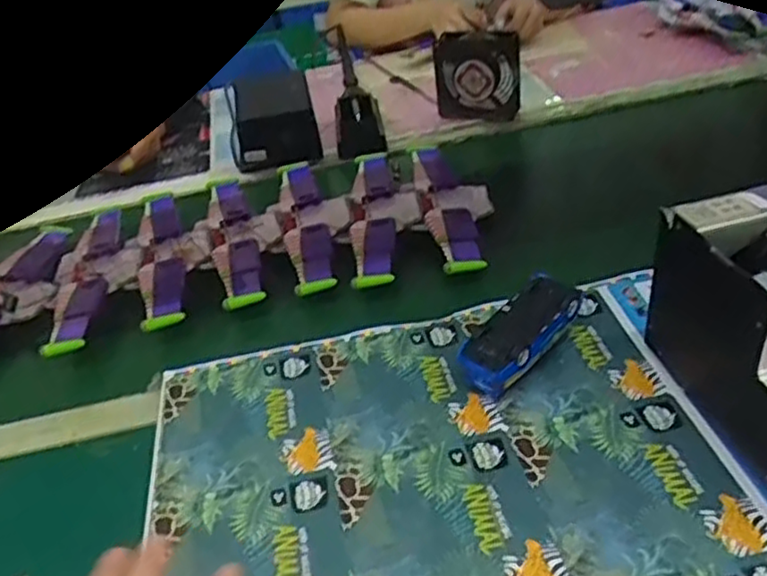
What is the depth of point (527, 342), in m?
0.578
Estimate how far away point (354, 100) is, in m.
1.018
